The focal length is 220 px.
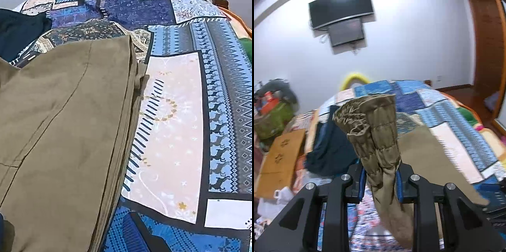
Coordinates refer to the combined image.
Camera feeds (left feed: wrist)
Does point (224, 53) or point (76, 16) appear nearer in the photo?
point (224, 53)

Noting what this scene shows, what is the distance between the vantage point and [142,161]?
0.198 meters

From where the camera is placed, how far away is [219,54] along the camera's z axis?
33.0 centimetres

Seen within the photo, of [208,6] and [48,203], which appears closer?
[48,203]

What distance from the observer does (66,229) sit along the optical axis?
0.112 m

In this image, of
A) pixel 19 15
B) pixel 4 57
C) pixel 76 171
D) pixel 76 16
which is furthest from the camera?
pixel 76 16

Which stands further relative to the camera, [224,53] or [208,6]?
[208,6]

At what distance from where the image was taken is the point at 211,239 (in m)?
0.129

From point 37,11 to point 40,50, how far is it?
41.3cm

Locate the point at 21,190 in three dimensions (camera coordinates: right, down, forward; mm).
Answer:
(-66, 40, 121)

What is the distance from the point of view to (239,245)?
121mm

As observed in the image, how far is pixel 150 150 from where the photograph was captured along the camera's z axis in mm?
211

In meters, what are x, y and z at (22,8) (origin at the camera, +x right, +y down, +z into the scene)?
(-0.336, -0.453, 0.656)

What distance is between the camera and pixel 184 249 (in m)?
0.125

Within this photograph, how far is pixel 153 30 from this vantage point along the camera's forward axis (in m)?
0.459

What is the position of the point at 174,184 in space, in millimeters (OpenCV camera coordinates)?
(43, 47, 176)

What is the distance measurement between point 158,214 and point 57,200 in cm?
7.6

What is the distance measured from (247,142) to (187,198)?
0.086 metres

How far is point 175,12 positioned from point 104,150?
18.48 inches

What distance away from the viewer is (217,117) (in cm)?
22.5

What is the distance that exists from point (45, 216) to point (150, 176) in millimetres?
99

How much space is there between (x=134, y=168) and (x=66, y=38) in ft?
0.932

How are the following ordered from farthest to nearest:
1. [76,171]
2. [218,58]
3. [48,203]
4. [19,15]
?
[19,15], [218,58], [76,171], [48,203]
